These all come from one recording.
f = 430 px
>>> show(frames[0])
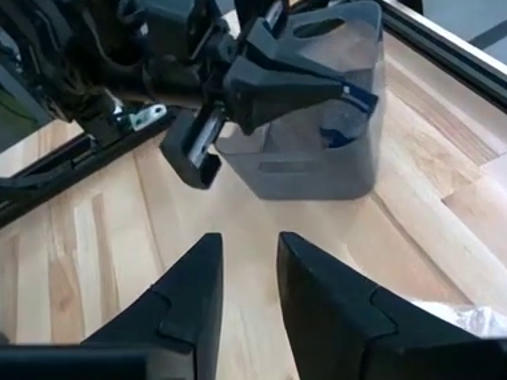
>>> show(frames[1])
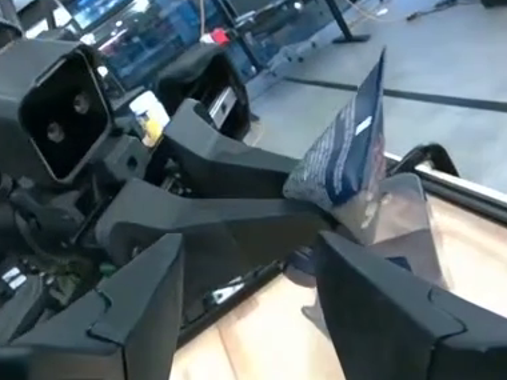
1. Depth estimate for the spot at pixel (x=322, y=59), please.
507.1 cm.
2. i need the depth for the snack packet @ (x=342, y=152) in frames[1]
13.2 cm.
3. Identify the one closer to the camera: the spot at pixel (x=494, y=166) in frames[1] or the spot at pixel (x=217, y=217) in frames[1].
The spot at pixel (x=217, y=217) in frames[1].
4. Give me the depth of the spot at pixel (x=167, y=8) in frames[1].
459.0 cm.
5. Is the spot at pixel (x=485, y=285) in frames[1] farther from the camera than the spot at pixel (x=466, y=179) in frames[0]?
Yes.
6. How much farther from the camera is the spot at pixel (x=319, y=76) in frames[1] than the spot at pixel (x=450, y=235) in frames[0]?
422.2 cm.
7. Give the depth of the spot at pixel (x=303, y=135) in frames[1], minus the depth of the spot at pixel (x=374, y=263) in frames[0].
313.1 cm.
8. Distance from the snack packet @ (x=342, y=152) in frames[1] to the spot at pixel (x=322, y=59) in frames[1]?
521.6 cm.
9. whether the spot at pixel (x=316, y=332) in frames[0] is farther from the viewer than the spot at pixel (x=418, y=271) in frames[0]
No.
